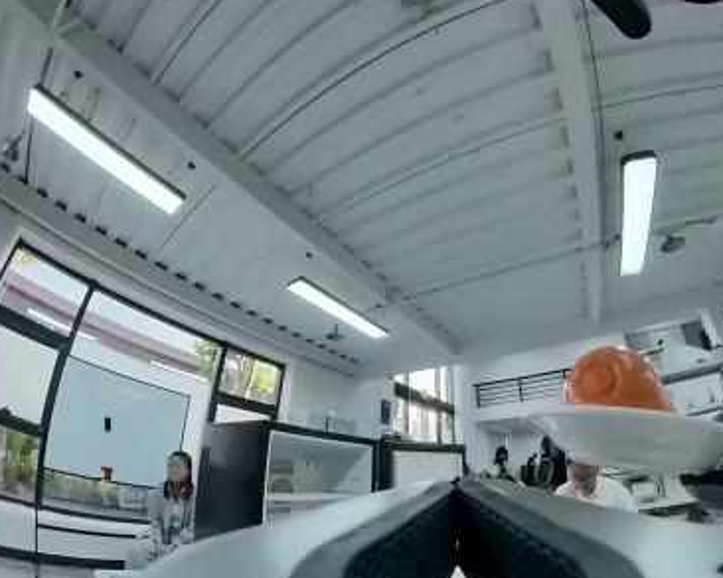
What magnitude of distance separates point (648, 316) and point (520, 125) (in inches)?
111.69

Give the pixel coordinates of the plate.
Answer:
(635, 434)

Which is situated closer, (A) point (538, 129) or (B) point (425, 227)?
(A) point (538, 129)

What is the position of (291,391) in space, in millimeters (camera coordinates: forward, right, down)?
(4040, -1001, 1372)

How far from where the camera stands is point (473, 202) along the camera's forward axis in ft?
6.564

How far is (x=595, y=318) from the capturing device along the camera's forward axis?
266.0 cm

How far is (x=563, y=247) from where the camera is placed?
85.21 inches

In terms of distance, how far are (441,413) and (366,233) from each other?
3499 millimetres

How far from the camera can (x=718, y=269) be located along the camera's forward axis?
1769 millimetres

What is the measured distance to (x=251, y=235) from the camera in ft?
8.551

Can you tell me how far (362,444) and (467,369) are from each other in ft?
14.339

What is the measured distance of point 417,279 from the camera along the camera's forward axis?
9.343ft

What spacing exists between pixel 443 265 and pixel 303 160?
4.710 feet

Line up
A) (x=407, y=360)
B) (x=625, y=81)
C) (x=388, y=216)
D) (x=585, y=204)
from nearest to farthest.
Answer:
(x=625, y=81) < (x=585, y=204) < (x=388, y=216) < (x=407, y=360)

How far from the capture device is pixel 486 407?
4341mm

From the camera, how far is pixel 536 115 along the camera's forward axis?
1399 mm

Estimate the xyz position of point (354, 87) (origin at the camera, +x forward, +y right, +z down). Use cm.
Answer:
(151.3, -8.6, -107.0)

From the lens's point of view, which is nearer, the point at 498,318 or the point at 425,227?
the point at 425,227
